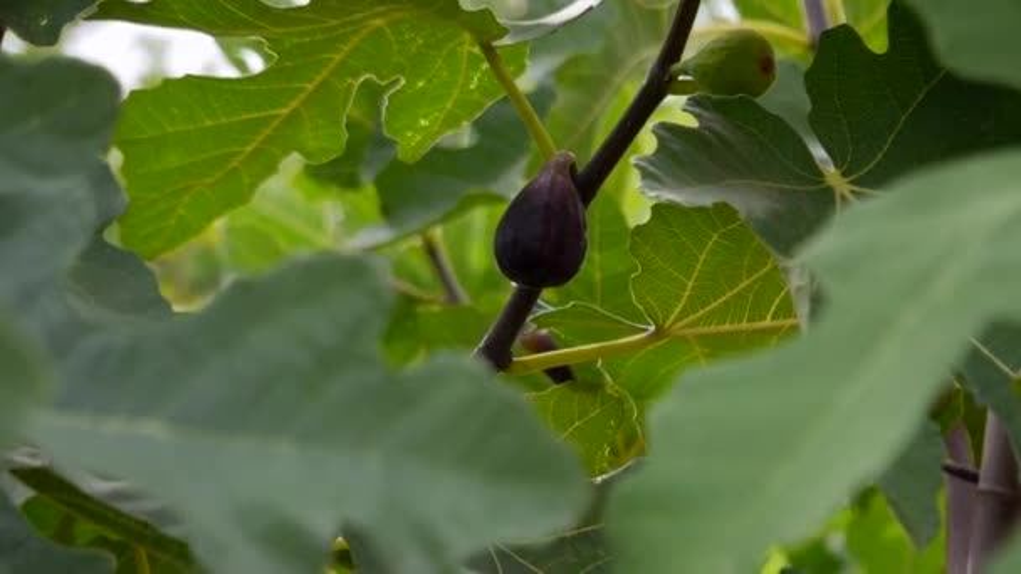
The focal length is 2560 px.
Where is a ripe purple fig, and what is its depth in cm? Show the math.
Pixel: (544, 229)
Opposite edges: (528, 286), (565, 151)
Apparent size = sqrt((565 - 528)**2 + (286 - 151)**2) = 140 px
Real size ~ 5.8 cm
Depth = focal length * real size / apparent size = 2560 * 5.8 / 140 = 106.1 cm
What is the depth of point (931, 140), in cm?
103.0
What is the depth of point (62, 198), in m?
0.818
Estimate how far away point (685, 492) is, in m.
0.702
